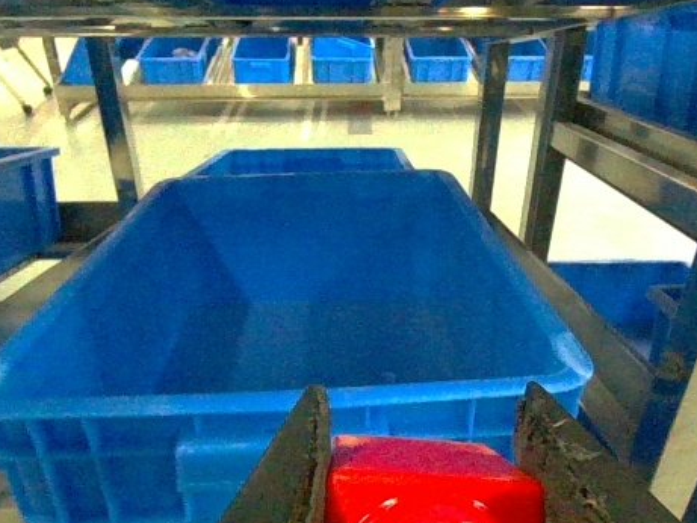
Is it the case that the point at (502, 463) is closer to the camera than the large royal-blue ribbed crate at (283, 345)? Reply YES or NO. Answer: YES.
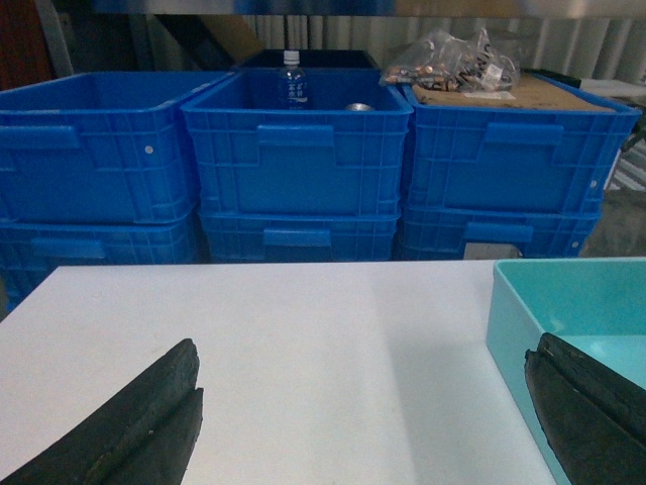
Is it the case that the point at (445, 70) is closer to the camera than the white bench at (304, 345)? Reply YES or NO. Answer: NO.
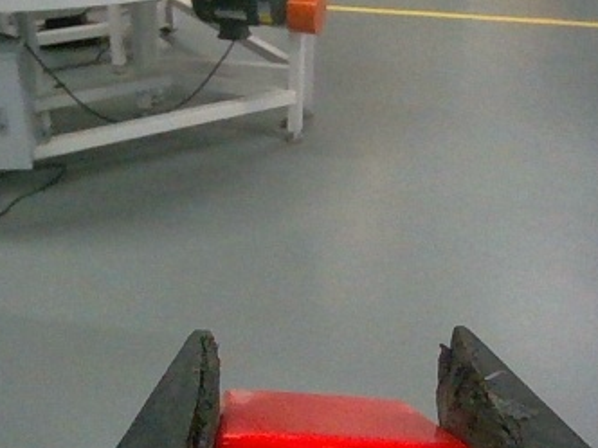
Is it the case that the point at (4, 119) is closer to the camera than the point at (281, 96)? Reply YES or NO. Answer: YES.
